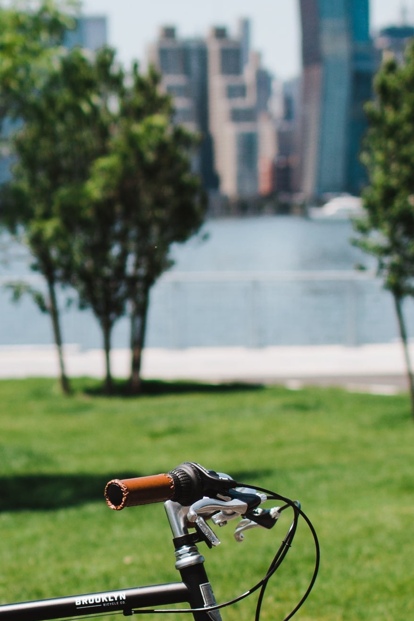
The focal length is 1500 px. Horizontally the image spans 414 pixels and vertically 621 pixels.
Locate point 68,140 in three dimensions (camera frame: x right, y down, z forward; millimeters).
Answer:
(-1827, -2229, 19805)

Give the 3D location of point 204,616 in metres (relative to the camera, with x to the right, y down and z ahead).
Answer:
(0.00, 0.55, 2.68)

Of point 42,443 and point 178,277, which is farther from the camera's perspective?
point 178,277

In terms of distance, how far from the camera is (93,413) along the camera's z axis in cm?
1765

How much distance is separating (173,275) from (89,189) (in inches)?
525

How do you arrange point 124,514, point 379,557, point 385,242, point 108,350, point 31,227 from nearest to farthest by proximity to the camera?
1. point 379,557
2. point 124,514
3. point 31,227
4. point 385,242
5. point 108,350

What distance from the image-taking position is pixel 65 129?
19782 millimetres

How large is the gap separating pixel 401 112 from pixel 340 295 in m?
10.7

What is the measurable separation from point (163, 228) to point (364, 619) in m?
13.8

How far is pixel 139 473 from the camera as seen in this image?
12360 millimetres

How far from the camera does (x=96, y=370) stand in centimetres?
2316

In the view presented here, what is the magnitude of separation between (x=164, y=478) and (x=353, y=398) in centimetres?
1589

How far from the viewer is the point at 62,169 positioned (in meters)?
20.0

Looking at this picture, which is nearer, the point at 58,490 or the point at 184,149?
the point at 58,490

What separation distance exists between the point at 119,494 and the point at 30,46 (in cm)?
891

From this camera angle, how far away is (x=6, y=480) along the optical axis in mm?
12732

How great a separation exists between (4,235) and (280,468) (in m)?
3.06

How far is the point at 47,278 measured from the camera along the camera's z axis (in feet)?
67.1

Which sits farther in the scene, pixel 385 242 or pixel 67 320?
pixel 67 320

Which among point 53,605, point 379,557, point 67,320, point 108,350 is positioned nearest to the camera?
point 53,605

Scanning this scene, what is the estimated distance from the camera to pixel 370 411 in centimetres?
1698

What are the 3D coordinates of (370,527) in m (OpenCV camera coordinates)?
(1.03, 1.37, 9.43)

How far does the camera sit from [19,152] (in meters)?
14.1
